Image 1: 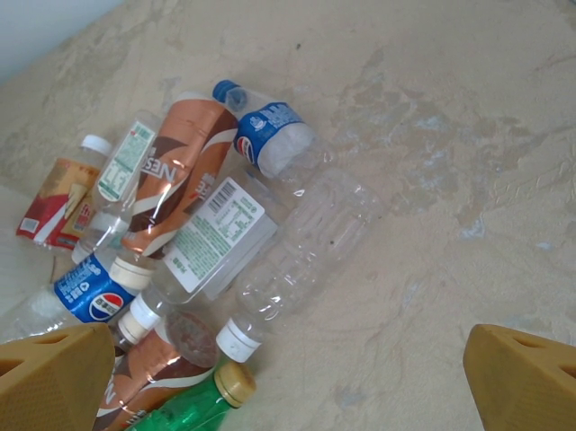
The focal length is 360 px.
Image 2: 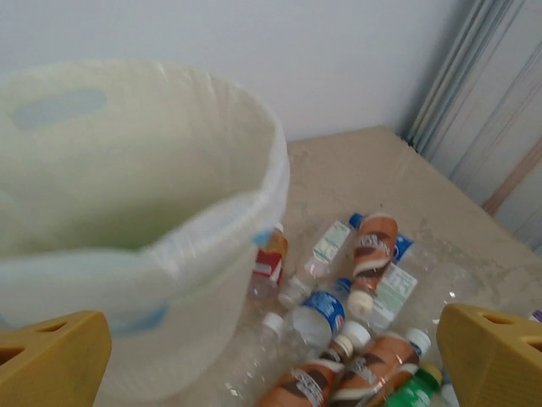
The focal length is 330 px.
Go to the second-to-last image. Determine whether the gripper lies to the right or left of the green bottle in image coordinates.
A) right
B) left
A
